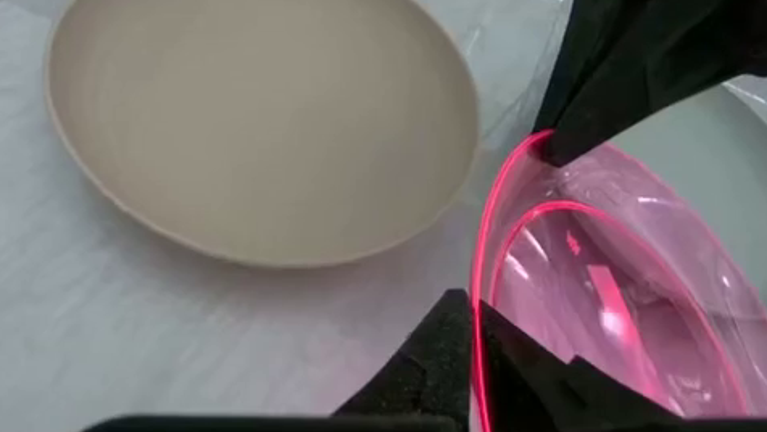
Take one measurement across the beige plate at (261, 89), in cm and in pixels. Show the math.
Real size ≈ 18.7 cm
Edges: (54, 38), (470, 166)
Size in the image = sqrt((470 - 54)^2 + (166 - 38)^2) = 435 px
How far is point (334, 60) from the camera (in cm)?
28.7
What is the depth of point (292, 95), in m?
0.270
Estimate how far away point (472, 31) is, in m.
0.345
